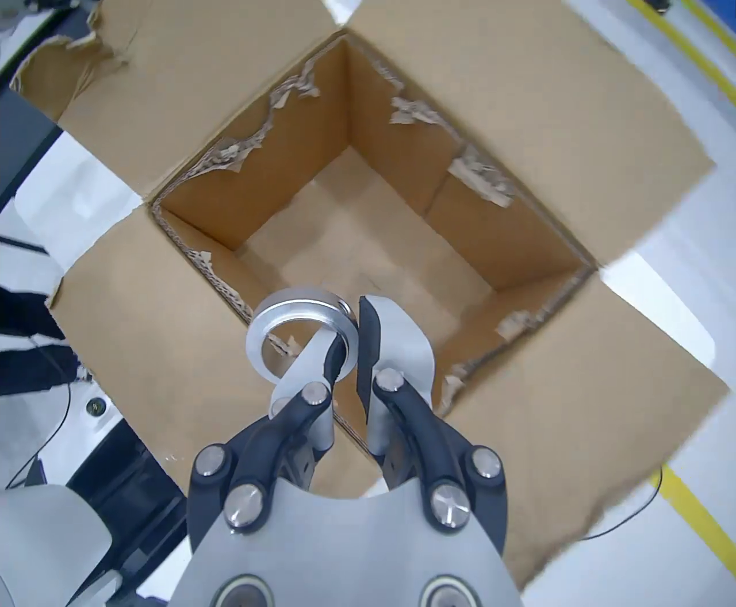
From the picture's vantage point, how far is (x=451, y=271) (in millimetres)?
381

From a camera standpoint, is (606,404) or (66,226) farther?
(66,226)

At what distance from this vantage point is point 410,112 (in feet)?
0.810

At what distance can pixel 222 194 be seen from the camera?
0.919 ft

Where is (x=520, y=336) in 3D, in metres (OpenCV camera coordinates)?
(0.128, 0.031, 0.233)

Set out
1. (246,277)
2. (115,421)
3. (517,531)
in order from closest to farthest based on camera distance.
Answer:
(517,531)
(246,277)
(115,421)

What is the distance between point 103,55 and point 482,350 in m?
0.386

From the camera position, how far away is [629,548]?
0.908 m

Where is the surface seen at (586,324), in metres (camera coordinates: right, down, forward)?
(0.176, 0.020, 0.219)

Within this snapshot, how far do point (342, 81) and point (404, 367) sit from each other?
0.316m

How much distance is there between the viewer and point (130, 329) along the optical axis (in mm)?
214

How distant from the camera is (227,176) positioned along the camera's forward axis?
0.883 ft

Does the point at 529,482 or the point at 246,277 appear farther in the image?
the point at 246,277

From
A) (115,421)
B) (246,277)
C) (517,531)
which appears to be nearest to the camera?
(517,531)

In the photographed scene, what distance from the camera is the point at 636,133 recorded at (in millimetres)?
211

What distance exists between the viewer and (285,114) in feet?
0.862

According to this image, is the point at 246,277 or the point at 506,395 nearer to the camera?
the point at 506,395

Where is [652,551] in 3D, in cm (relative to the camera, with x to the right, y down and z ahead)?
(105.9, 93.3, 90.9)

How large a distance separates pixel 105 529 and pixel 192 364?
45.7cm

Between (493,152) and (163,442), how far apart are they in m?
0.353

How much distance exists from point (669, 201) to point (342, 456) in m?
0.336

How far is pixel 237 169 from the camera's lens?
270 millimetres

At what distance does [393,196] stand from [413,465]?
368 mm
